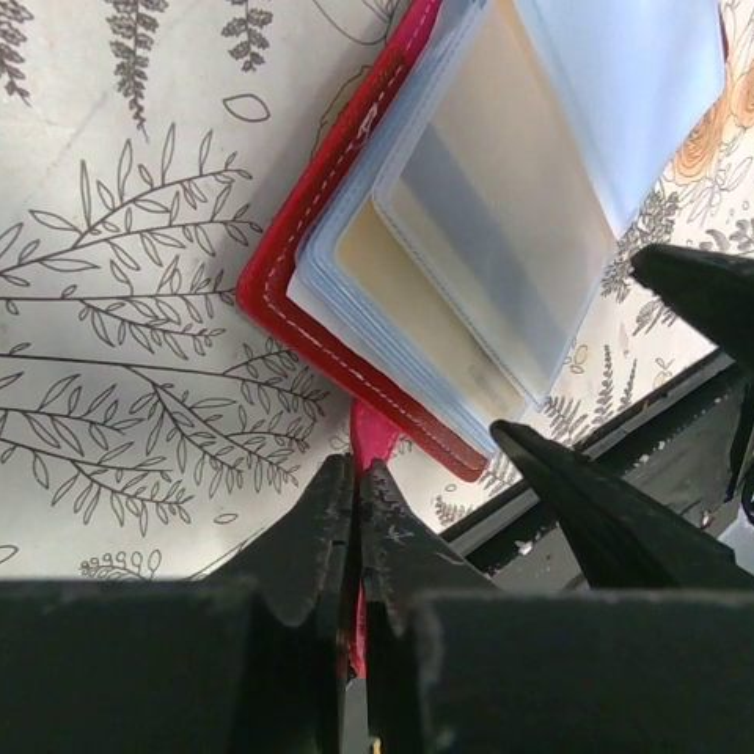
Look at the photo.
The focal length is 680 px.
From the tips of the fingers, how far is it to the red cover at column 261, row 286?
Answer: About 4.8 cm.
